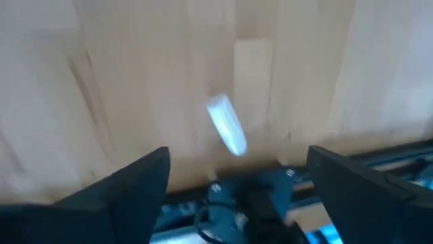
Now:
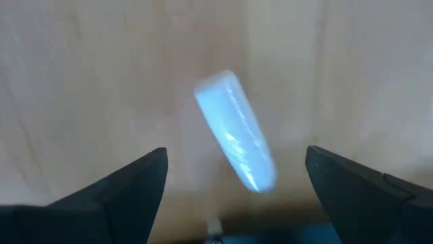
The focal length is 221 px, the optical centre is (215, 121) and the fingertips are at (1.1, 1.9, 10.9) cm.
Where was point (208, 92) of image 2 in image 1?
[214, 108]
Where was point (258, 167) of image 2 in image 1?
[238, 143]
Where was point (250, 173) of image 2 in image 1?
[234, 146]
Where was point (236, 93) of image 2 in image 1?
[228, 105]
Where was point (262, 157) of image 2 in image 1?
[240, 138]
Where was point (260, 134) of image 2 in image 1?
[240, 125]
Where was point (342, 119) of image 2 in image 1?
[283, 114]
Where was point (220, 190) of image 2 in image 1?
[216, 154]
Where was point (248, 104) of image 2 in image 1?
[234, 112]
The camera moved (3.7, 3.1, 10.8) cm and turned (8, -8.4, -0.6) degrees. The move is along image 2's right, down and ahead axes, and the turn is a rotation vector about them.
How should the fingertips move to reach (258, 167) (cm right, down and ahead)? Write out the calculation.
Same point in image 1: (238, 143)
Lens distortion: small
Without the rotation = (238, 143) rotated by (-8, 8.4, 0.6) degrees = (272, 176)
Shift in x = 272 - 258 = 14 px
Pixels from centre = 272 - 215 = 57 px
Depth = (focal length * move right - pixels from centre * move ahead) / shift = (221 * 3.7 - 57 * 10.8) / 14 = (817.7 - 615.6) / 14 = 202.1 / 14 = 14.4 cm
Right of the camera = (x - centre x) * depth / focal length = (258 - 215) * 14.4 / 221 = 2.8 cm
Down from the camera = (y - centre y) * depth / focal length = (167 - 121) * 14.4 / 221 = 3.0 cm
From the fingertips = (right, down, depth) - fingertips = (2.8, 3.0, 14.4) - (1.1, 1.9, 10.9) = (1.7, 1.1, 3.5) cm
Between the fingers? no
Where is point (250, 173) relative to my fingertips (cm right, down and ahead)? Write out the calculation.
Same point in image 1: (234, 146)
Lens distortion: small
Without the rotation = (234, 146) rotated by (-8, 8.4, 0.6) degrees = (268, 179)
Shift in x = 268 - 250 = 18 px
Pixels from centre = 268 - 215 = 53 px
Depth = (focal length * move right - pixels from centre * move ahead) / shift = (221 * 3.7 - 53 * 10.8) / 18 = (817.7 - 572.4) / 18 = 245.3 / 18 = 13.6 cm
Right of the camera = (x - centre x) * depth / focal length = (250 - 215) * 13.6 / 221 = 2.2 cm
Down from the camera = (y - centre y) * depth / focal length = (173 - 121) * 13.6 / 221 = 3.2 cm
From the fingertips = (right, down, depth) - fingertips = (2.2, 3.2, 13.6) - (1.1, 1.9, 10.9) = (1.1, 1.3, 2.7) cm
Between the fingers? no
